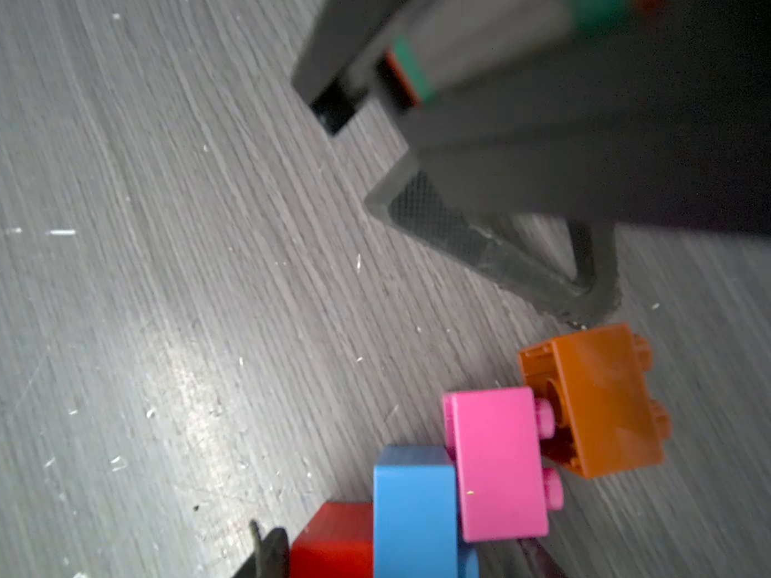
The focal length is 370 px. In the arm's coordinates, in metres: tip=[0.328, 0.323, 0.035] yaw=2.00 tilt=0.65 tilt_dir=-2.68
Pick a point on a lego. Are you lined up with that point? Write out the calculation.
Lego: pixel (492, 463)
Going straight down, the gripper lands at: (414, 545)
Offset right in the picture ≈ 0.019 m
Offset up in the picture ≈ 0.021 m
Picture right, in the arm's axes = (cos(yaw), sin(yaw)) = (cos(2.00), sin(2.00)) = (-0.416, 0.909)
Picture up, in the arm's axes = (-sin(yaw), cos(yaw)) = (-0.909, -0.416)
Move = offset right × picture right + offset up × picture up = 0.019 × (-0.416, 0.909) + 0.021 × (-0.909, -0.416) = (-0.027, 0.009) m
New position = tip + move = (0.328, 0.323) + (-0.027, 0.009) = (0.301, 0.332) m
Distance to move = √((-0.027)² + 0.009²) = 0.028 m
Lined up (within 0.02 m)? 0.028 ≥ 0.02, so no
